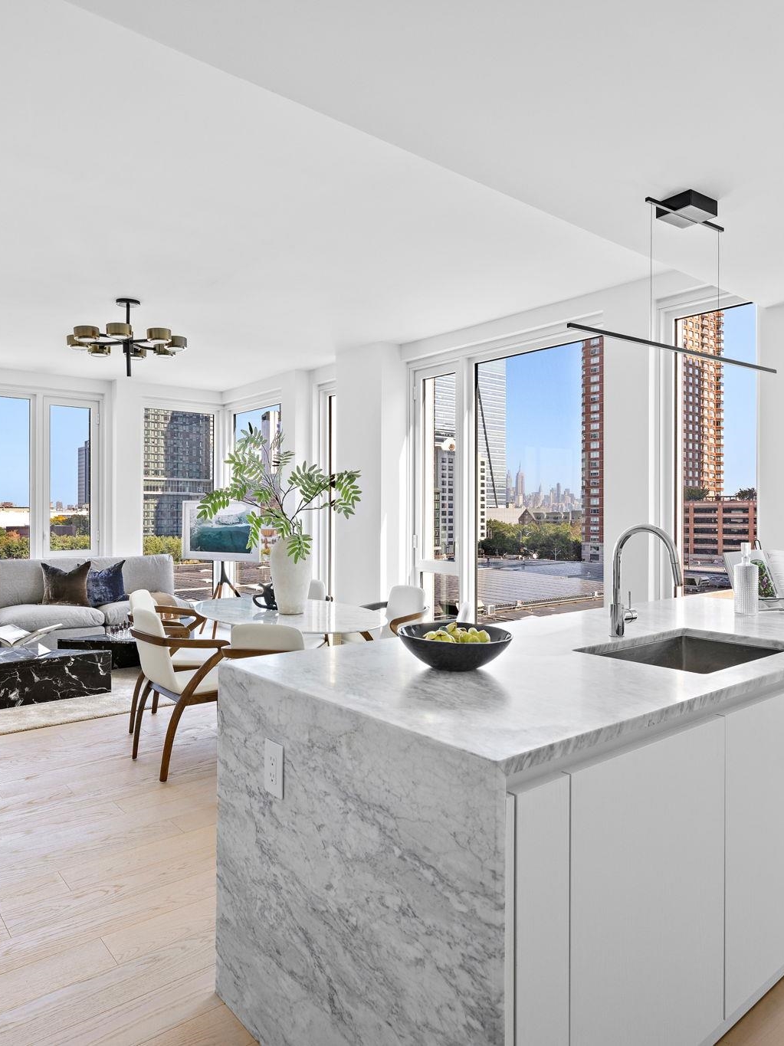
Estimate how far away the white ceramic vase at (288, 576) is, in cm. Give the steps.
Edge pixels: (284, 538), (286, 614)
Real size ~ 40.7 cm
Size in the image = sqrt((286 - 284)**2 + (614 - 538)**2) = 76 px
Focal length ~ 770 px
Distance from the camera = focal length * real size / size in the image = 770 * 40.7 / 76 = 412.4 cm
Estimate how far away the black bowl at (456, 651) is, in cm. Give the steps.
Edge pixels: (398, 634), (512, 639)
Real size ~ 27.6 cm
Size in the image = sqrt((512 - 398)**2 + (639 - 634)**2) = 114 px
Distance from the camera = focal length * real size / size in the image = 770 * 27.6 / 114 = 186.4 cm
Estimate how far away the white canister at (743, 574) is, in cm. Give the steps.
Edge pixels: (741, 545), (753, 614)
Real size ~ 28.3 cm
Size in the image = sqrt((753 - 741)**2 + (614 - 545)**2) = 70 px
Distance from the camera = focal length * real size / size in the image = 770 * 28.3 / 70 = 311.3 cm
